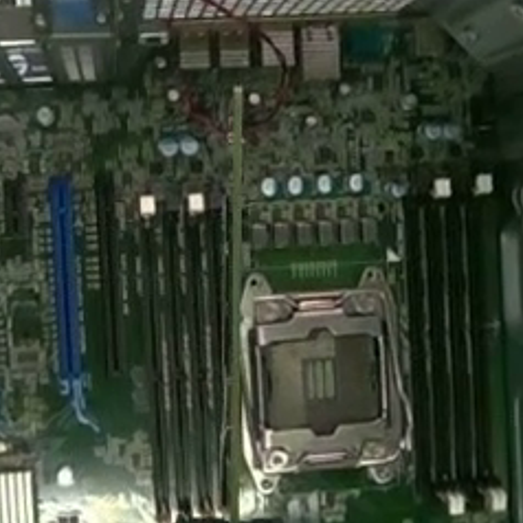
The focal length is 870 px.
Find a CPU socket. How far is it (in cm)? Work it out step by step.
Position in the image: (328, 407)
Edge pixels: (320, 294), (330, 467)
Apparent span = sqrt((330 - 320)^2 + (467 - 294)^2) = 173 px
Real span: about 8.1 cm
Depth = focal length * real span / apparent span = 870 * 8.1 / 173 = 40.7 cm
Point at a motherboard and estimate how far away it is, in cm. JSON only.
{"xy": [185, 291], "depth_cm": 40.1}
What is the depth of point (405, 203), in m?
0.410
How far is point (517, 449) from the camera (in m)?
0.411
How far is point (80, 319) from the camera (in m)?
0.398
